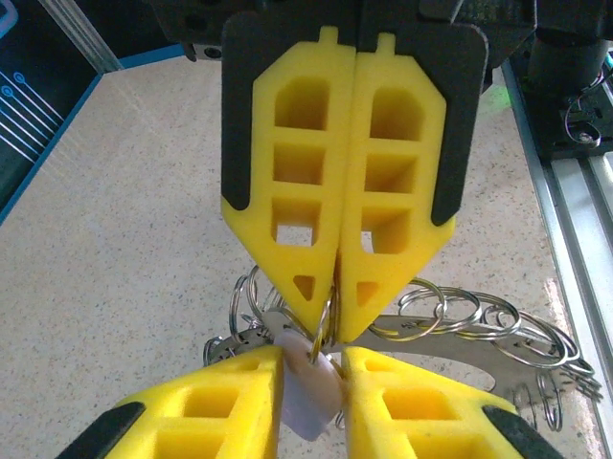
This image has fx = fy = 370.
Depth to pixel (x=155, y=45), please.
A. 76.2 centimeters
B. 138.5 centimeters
A
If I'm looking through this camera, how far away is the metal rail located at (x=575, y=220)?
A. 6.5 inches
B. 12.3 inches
B
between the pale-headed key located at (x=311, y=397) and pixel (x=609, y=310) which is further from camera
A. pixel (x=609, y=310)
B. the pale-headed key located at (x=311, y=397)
A
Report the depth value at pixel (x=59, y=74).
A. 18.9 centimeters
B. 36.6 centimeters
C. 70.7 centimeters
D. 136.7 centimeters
C
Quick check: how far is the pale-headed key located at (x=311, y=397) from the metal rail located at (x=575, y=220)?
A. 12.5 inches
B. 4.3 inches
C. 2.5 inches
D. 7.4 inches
A
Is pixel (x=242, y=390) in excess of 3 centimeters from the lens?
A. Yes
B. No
A
